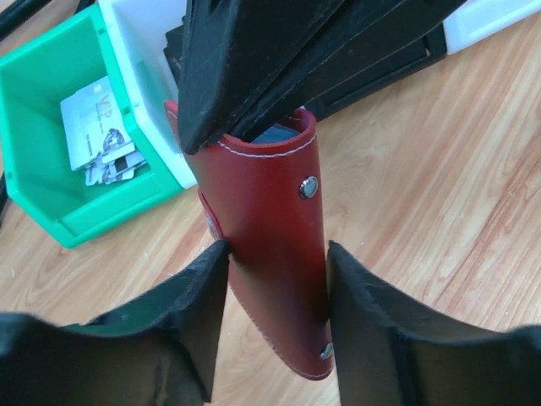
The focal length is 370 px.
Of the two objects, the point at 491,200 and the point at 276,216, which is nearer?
the point at 276,216

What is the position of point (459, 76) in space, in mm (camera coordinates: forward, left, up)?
(306, -161, 108)

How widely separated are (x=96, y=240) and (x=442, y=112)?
13.21 inches

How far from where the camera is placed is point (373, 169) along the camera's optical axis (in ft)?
0.999

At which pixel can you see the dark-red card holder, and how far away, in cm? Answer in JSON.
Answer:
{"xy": [266, 220], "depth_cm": 11.4}

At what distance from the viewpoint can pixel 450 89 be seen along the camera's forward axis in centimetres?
30.5

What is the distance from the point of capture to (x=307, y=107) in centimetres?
29.0

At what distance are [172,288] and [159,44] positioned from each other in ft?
1.120

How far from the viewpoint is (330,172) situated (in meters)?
0.313

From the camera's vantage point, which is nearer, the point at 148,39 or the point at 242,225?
the point at 242,225

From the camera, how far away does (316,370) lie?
0.503 feet

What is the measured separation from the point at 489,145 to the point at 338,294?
0.239 m

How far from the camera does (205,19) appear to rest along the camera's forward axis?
93mm

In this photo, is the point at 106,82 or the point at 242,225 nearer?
the point at 242,225

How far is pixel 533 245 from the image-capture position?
0.259 meters

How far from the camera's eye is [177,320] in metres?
0.074

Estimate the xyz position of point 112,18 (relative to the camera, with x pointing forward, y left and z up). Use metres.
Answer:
(0.319, 0.137, 0.160)

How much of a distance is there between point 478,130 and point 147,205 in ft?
0.926
